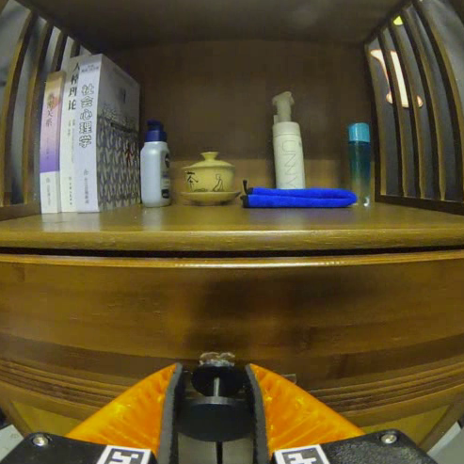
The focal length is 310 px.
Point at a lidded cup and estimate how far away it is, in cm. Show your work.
Pixel: (208, 173)
Endpoints: (184, 178), (234, 178)
Span in the image = 234 - 184 = 50 px
Physical span ≈ 6.9 cm
Distance from the camera = focal length · physical span / span in the image = 310 · 6.9 / 50 = 42.8 cm
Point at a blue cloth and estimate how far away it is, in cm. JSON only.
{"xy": [299, 197], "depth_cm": 35.7}
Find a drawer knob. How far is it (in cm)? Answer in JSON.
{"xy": [214, 407], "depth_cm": 11.6}
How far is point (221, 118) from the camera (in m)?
0.502
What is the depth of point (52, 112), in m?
0.352
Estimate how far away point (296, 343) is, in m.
0.163
